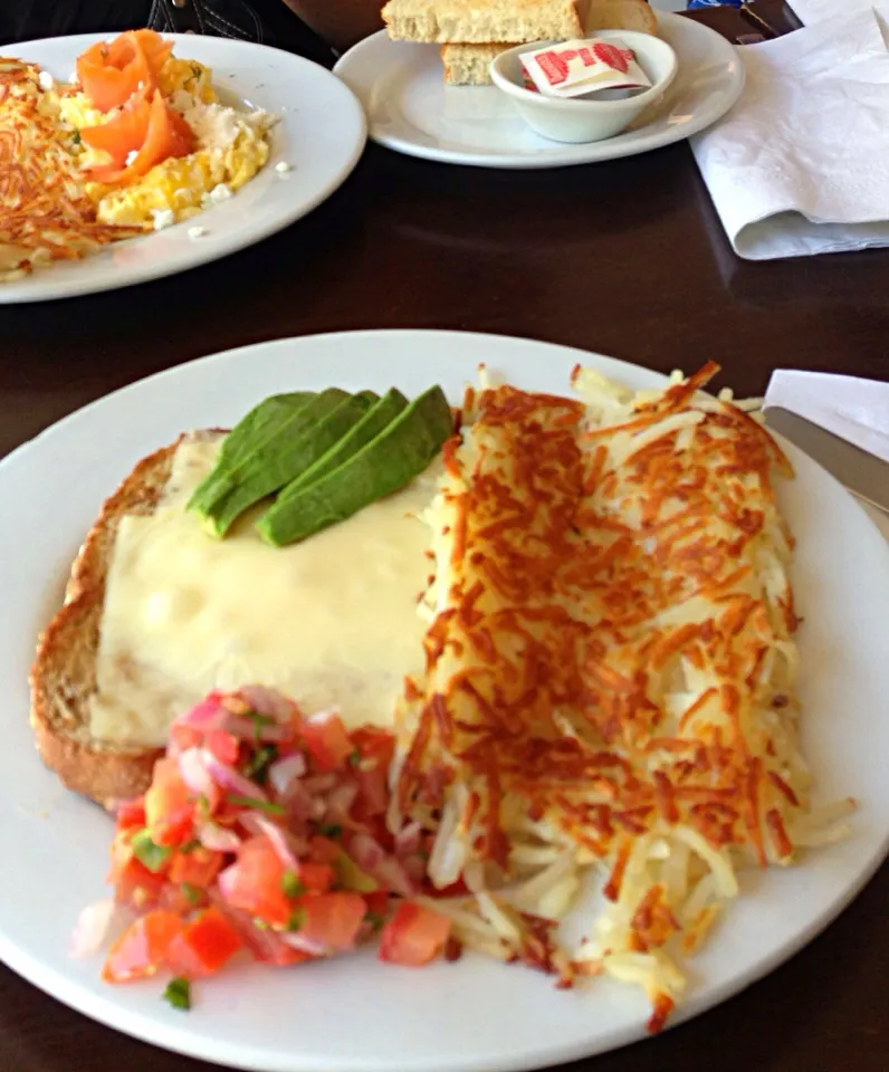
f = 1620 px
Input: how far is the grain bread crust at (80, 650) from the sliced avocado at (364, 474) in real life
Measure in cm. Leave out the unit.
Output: 9.8
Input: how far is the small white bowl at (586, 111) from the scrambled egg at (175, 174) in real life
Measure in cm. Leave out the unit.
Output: 16.7
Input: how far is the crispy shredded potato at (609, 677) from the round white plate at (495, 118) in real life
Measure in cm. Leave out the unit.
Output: 35.0
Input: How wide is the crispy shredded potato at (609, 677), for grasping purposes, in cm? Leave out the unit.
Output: 10.1
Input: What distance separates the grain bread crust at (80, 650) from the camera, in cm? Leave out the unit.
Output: 45.6
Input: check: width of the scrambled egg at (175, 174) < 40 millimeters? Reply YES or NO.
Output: NO.
